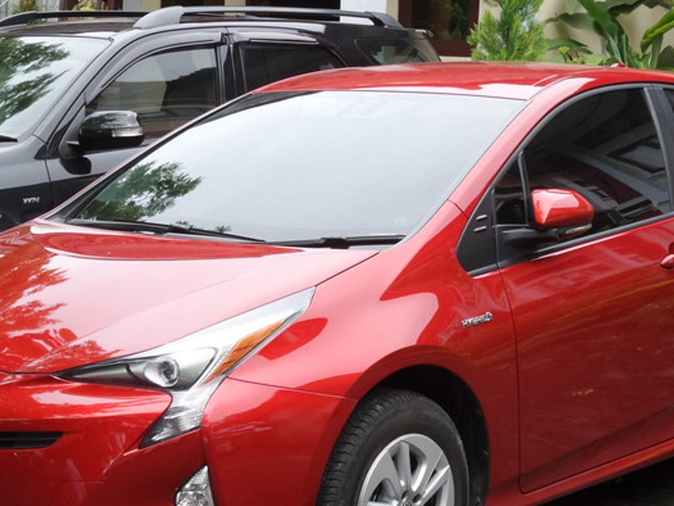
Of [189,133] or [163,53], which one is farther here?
[163,53]

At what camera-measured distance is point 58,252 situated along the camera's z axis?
17.0ft

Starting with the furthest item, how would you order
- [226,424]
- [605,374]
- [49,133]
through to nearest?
[49,133] → [605,374] → [226,424]

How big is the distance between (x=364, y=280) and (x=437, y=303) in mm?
257

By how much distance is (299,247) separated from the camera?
16.1 feet

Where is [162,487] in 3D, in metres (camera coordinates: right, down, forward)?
(-0.47, 0.63, 4.19)

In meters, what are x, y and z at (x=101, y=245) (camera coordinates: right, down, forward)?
(-0.78, -0.02, 5.19)

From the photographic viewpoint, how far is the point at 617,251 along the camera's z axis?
5438mm

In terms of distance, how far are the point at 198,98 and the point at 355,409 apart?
3.62 meters

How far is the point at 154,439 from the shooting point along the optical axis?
418 centimetres

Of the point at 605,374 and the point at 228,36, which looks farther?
the point at 228,36

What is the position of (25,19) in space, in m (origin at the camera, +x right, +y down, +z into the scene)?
(-1.76, -1.32, 8.80)

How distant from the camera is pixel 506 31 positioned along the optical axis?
11.8m

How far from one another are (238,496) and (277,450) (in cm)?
16

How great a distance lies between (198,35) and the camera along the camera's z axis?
25.8 feet

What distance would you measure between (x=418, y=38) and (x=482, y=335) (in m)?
4.38

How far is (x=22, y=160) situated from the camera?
7.03m

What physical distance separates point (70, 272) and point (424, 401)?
1.18 m

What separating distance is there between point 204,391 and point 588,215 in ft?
5.14

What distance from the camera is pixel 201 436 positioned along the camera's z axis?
13.7 ft

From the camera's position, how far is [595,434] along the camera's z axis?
537 cm

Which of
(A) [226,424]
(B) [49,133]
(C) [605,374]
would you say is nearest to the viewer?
(A) [226,424]

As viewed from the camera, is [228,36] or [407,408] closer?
[407,408]
